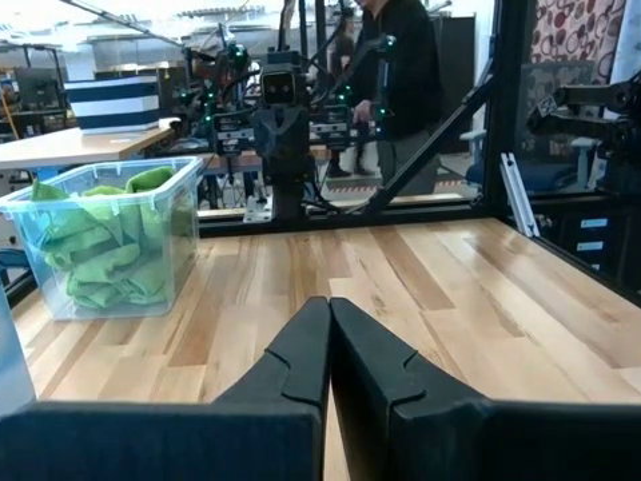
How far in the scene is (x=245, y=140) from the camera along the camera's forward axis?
589mm

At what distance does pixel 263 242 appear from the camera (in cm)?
72.1

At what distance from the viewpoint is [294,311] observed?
495mm

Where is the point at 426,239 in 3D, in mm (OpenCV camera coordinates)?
(166, -1, 694)

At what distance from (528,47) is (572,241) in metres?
0.34

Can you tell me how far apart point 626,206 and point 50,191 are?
0.91 metres

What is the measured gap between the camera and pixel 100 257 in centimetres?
47.4

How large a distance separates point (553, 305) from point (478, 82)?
1.340 feet

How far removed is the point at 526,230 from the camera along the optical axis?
697 mm

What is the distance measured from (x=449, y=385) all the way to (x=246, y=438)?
1.54 inches

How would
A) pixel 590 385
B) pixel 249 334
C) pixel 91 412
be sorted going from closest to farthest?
1. pixel 91 412
2. pixel 590 385
3. pixel 249 334

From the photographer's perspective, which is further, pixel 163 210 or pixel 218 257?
pixel 218 257

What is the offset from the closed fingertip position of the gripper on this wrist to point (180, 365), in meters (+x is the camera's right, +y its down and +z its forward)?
(-0.137, 0.099, 0.293)

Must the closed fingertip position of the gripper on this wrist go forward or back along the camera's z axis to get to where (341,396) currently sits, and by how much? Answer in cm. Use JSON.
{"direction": "back", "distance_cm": 2.2}

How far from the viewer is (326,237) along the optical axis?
2.394 ft

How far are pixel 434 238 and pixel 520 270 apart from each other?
0.15m

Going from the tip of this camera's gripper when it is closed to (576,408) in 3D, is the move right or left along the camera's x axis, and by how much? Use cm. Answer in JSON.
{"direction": "right", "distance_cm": 1.8}

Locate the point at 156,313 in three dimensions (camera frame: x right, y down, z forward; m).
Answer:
(-0.195, 0.087, 0.502)

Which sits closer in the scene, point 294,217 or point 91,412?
point 91,412

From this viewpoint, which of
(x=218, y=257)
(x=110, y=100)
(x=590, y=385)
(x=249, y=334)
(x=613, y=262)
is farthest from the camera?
(x=110, y=100)

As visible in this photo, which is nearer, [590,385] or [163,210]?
[590,385]

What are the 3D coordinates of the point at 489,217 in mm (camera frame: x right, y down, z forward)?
(298, -41, 787)

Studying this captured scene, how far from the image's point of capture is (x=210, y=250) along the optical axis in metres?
0.70

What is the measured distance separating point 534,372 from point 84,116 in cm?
205.2

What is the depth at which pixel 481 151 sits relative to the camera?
31.33 inches

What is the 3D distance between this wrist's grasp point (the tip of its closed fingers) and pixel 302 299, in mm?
417

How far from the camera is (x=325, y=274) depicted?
0.59 m
